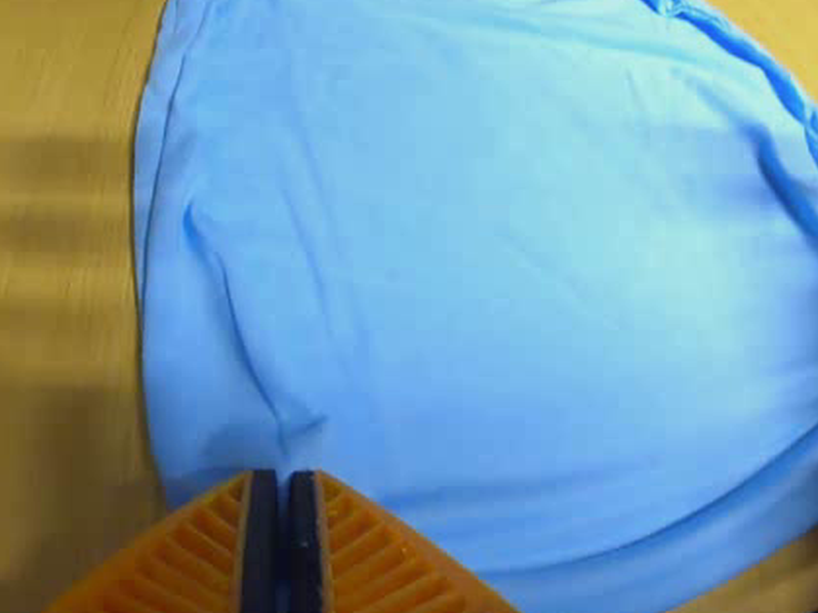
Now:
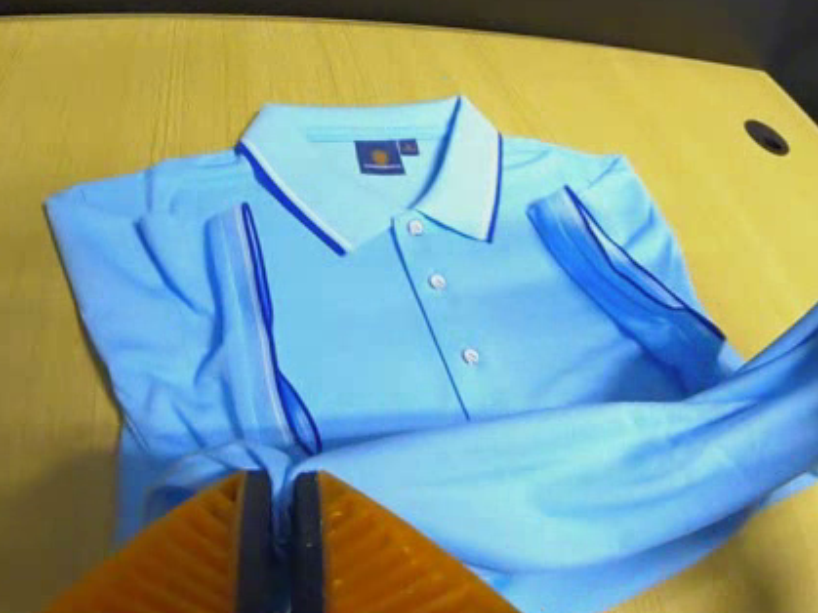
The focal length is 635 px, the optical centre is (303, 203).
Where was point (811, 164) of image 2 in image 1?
out of view
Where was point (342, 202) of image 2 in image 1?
out of view
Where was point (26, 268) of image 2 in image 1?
out of view
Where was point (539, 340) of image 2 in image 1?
out of view
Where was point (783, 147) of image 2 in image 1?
out of view
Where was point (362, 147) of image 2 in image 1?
out of view
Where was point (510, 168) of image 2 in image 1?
out of view
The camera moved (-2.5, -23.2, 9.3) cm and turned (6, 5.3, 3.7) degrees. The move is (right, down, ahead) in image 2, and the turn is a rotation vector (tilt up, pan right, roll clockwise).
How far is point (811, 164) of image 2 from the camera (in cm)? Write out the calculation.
Match in image 1: out of view, so can't triangulate
Estimated depth ≈ 48.6 cm
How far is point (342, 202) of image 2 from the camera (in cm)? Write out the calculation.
Match in image 1: out of view, so can't triangulate
Estimated depth ≈ 35.5 cm
